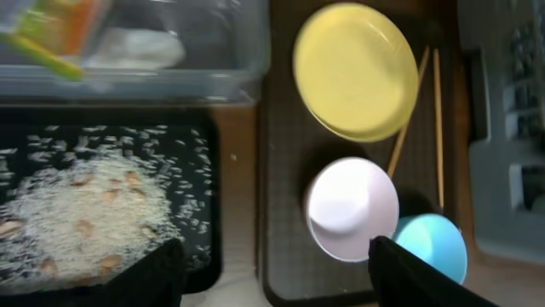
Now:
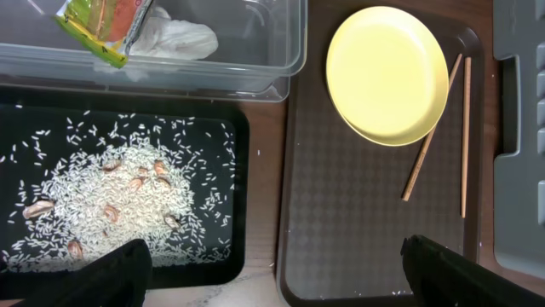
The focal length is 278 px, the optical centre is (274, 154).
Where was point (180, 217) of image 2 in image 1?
[157, 227]
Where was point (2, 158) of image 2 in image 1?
out of view
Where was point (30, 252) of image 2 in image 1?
[1, 275]
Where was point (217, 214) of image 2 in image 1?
[195, 221]
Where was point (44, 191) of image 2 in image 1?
[14, 211]
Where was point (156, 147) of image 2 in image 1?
[128, 158]
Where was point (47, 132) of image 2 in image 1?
[14, 150]
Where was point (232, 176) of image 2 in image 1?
[208, 182]
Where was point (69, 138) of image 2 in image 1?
[37, 155]
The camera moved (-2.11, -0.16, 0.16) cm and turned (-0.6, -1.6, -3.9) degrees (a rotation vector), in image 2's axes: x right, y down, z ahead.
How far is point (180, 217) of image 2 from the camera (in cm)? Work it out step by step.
In image 1: (157, 227)
Lens distortion: small
With the camera's turn undone = (157, 227) rotated by (0.6, 1.6, 3.9) degrees = (162, 215)
Disparity in x = 162 - 180 = -18 px
Pixels from centre = 162 - 274 = -112 px
Depth = (focal length × move right - pixels from centre × move ahead) / disparity = (278 × (-2.11) - (-112) × 0.16) / (-18) = (-586.58 - (-17.92)) / (-18) = -568.66 / (-18) = 31.6 cm
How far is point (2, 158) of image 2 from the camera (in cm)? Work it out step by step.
In image 1: out of view, so can't triangulate
Estimated depth ≈ 27.2 cm
